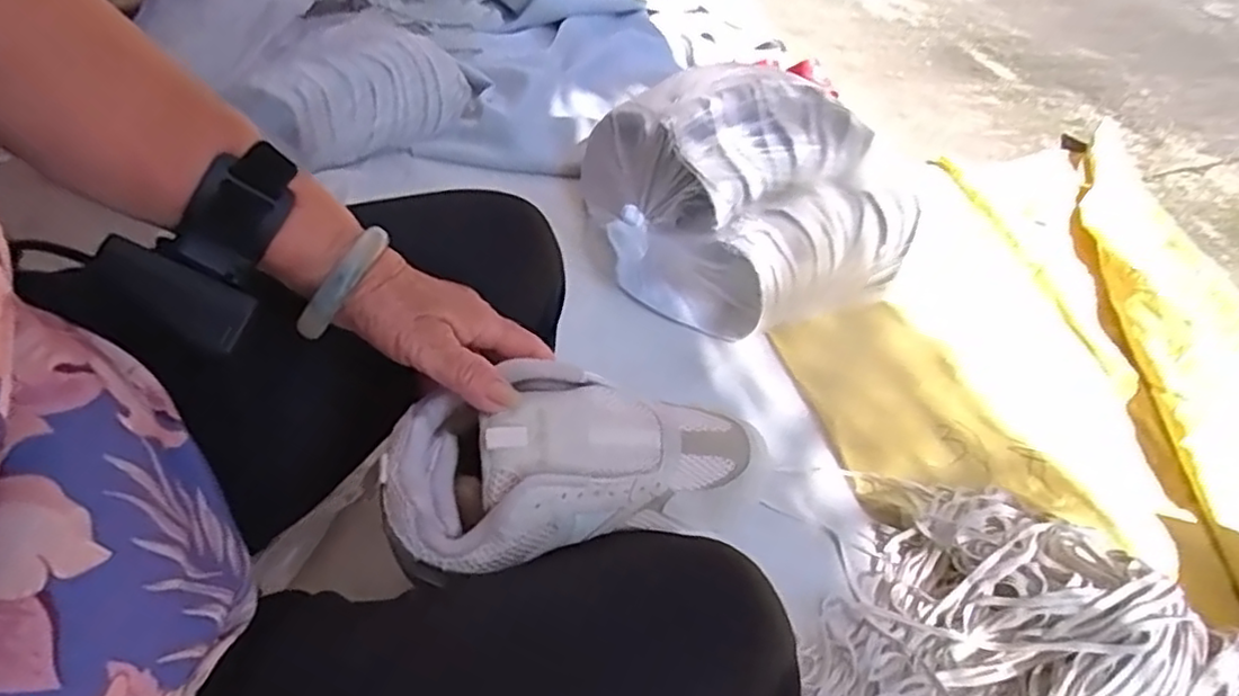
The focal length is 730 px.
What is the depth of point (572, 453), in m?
0.370
